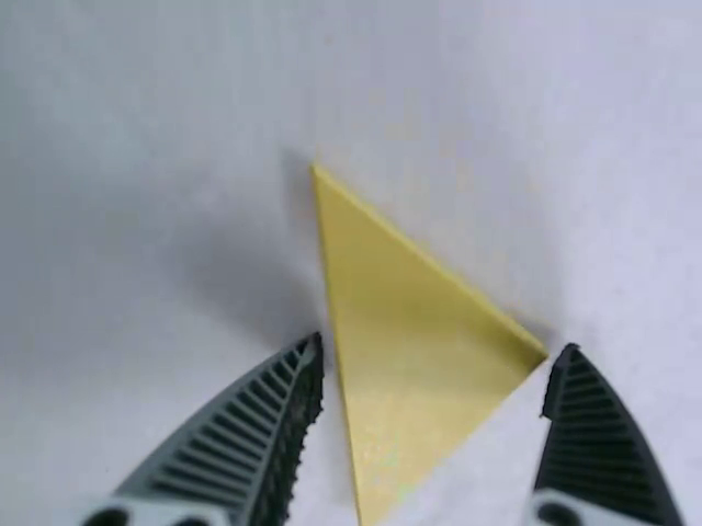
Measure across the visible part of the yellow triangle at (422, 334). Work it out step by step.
Actual size: about 4.5 cm
Edge pixels: (336, 347), (514, 322)
Size in the image = sqrt((514 - 336)^2 + (347 - 322)^2) = 180 px
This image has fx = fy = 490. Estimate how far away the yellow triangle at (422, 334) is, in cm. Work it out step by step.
Depth = focal length * actual size / size in the image = 490 * 4.5 / 180 = 12.2 cm
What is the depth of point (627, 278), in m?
0.121
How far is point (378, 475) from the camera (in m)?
0.133
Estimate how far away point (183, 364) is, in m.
0.124
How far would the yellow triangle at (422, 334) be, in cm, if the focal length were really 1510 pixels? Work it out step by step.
Depth = focal length * actual size / size in the image = 1510 * 4.5 / 180 = 37.8 cm
